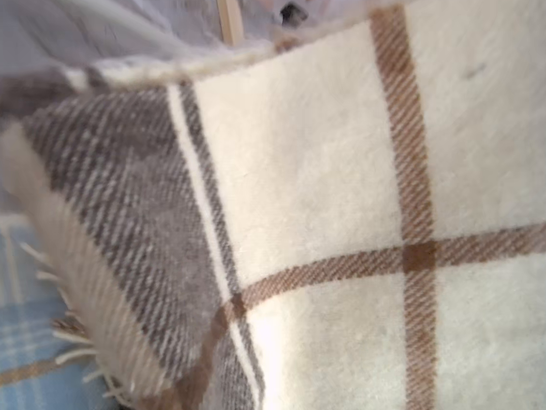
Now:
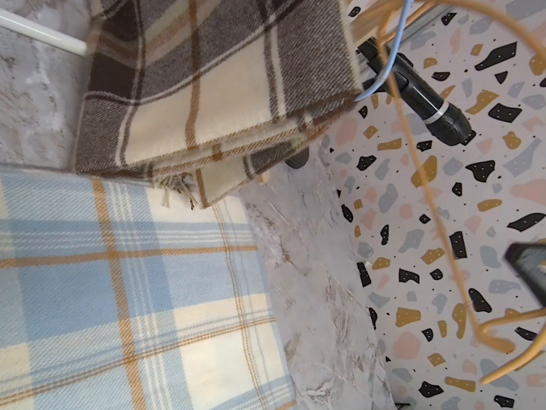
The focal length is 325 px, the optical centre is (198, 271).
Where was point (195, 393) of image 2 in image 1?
out of view
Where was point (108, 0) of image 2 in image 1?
out of view
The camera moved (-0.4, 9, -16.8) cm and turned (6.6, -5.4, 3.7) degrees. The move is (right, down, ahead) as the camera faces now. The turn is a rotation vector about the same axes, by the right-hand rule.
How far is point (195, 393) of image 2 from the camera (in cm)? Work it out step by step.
In image 1: out of view, so can't triangulate
Depth by eye ≈ 33.7 cm
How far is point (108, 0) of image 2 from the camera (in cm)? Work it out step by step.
In image 1: out of view, so can't triangulate
Depth by eye ≈ 36.8 cm
